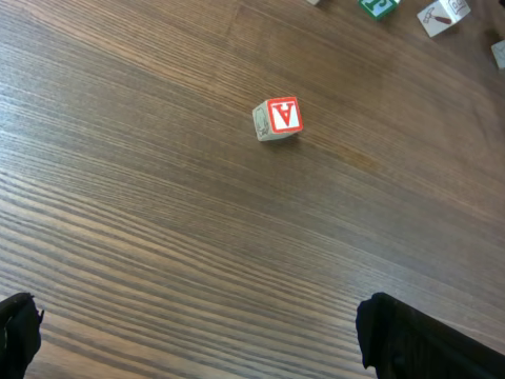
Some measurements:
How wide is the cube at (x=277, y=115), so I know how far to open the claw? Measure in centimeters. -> 3.9
